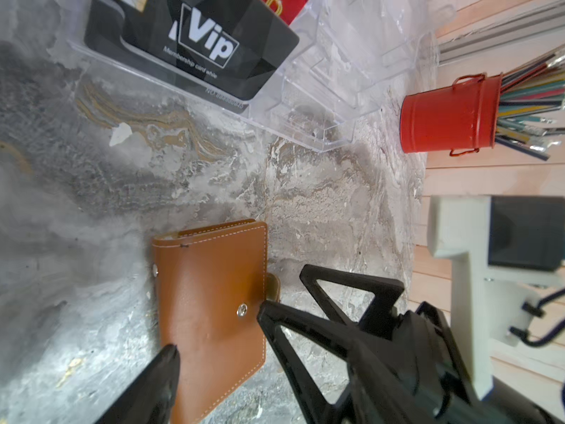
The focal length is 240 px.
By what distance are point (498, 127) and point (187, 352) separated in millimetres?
447

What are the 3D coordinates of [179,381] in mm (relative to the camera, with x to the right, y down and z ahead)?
(-59, 91, 129)

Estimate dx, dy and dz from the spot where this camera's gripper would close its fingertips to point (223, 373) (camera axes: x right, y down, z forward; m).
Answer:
(-0.031, 0.048, 0.061)

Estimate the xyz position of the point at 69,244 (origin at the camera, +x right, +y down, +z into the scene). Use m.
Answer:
(-0.094, 0.013, 0.096)

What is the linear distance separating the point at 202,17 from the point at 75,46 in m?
0.054

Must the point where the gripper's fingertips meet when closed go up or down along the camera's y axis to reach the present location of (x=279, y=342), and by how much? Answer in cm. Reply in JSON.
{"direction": "down", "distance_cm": 2.0}

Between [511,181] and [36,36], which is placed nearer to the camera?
[36,36]

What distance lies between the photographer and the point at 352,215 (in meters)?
0.309

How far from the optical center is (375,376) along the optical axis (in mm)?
73

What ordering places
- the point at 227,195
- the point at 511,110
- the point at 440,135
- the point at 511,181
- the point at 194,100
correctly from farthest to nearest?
the point at 511,181, the point at 440,135, the point at 511,110, the point at 227,195, the point at 194,100

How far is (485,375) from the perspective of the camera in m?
0.127

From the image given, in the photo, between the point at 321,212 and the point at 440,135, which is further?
the point at 440,135

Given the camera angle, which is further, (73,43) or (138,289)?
(138,289)

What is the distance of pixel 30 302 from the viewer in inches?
3.44

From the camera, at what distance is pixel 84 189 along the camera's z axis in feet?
0.326

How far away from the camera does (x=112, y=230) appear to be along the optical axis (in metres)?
0.109

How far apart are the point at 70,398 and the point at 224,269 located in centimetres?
9.0

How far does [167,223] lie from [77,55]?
79mm

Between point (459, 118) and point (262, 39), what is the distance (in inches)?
14.31

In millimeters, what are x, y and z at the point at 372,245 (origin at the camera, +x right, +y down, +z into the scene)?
(134, 48, 371)

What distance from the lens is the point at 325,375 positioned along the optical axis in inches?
11.34

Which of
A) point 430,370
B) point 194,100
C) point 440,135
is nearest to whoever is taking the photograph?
point 430,370

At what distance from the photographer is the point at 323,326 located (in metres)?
0.126

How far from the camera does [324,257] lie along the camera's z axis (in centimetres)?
26.4

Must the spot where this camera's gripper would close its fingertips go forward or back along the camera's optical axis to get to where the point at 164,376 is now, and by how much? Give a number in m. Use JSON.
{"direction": "back", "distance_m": 0.018}

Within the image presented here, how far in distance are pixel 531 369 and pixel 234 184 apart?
2.363ft

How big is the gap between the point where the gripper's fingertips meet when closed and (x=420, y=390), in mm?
68
